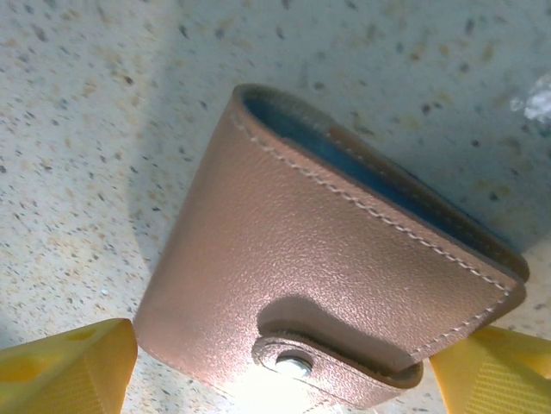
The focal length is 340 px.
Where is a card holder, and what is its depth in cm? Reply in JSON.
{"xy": [327, 260], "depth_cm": 7.0}
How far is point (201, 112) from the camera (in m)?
0.09
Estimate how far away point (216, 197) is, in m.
0.07
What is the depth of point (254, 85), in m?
0.08
